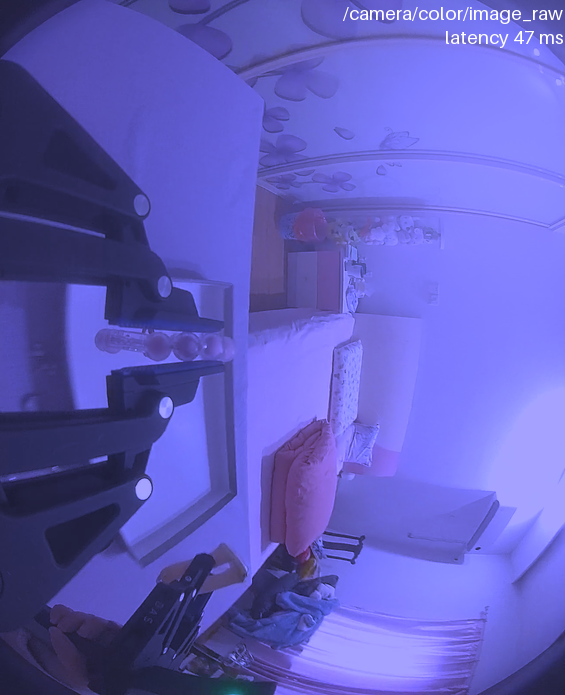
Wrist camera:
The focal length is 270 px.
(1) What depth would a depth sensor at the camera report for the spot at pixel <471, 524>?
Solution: 1.84 m
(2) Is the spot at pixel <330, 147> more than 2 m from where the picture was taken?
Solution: Nope
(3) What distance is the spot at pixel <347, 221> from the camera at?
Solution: 1.88 m
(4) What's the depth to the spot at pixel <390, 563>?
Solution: 2.08 m
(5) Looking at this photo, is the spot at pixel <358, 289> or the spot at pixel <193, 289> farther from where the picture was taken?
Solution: The spot at pixel <358, 289>
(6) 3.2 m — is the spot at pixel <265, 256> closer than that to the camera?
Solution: Yep
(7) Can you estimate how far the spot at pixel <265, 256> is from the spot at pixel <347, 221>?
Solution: 0.73 m
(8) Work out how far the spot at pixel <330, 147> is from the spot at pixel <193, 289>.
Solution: 1.26 m
